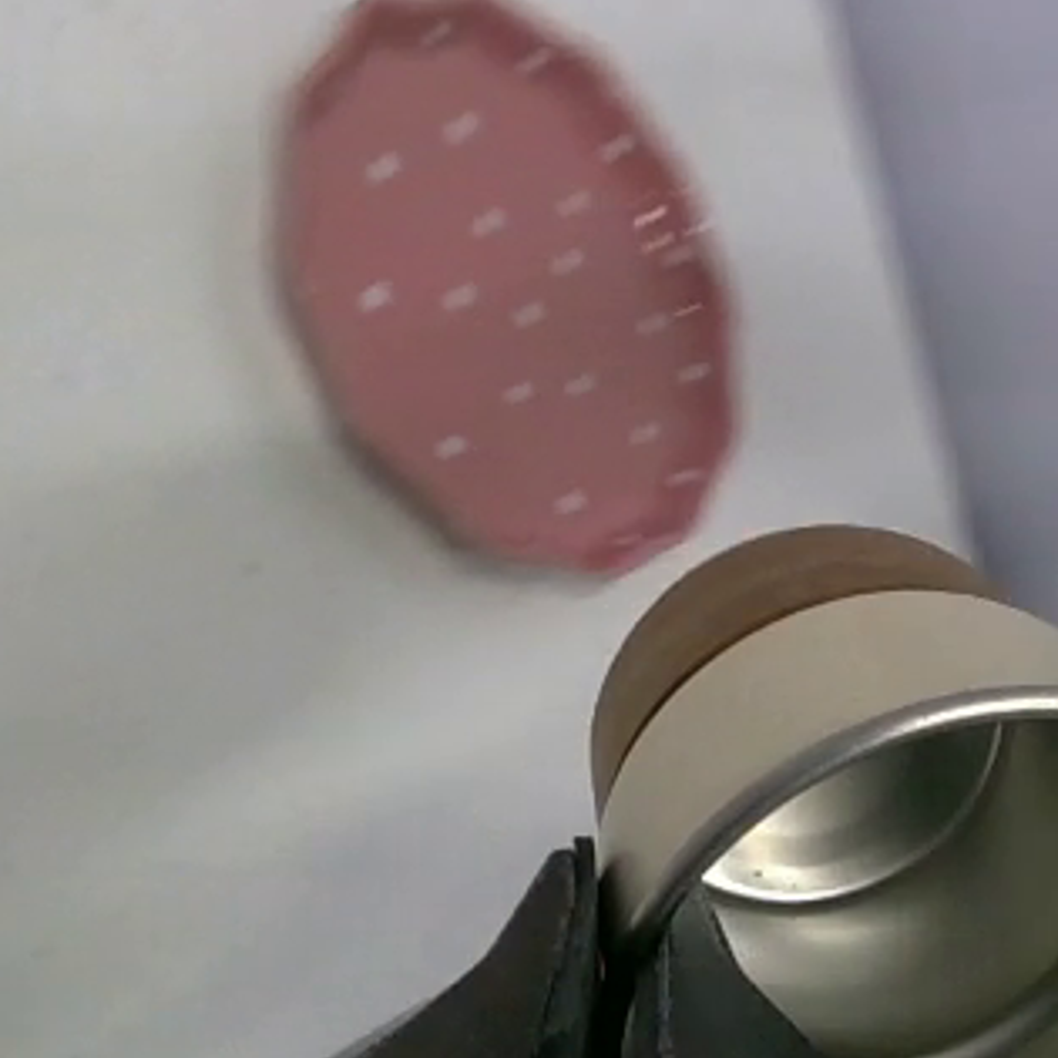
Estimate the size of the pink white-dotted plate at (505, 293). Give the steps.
True span ≈ 19.4 cm
Opposite edges: (363, 0), (643, 559)
Span in the image = √((643 - 363)² + (559 - 0)²) = 625 px
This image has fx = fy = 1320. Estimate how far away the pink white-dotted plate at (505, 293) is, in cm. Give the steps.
Distance = focal length · true span / span in the image = 1320 · 19.4 / 625 = 41.0 cm
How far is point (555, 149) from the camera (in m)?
0.467
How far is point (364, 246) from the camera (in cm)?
39.9
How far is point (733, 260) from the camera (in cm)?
55.3
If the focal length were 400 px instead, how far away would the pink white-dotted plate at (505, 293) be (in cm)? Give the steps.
Distance = focal length · true span / span in the image = 400 · 19.4 / 625 = 12.4 cm
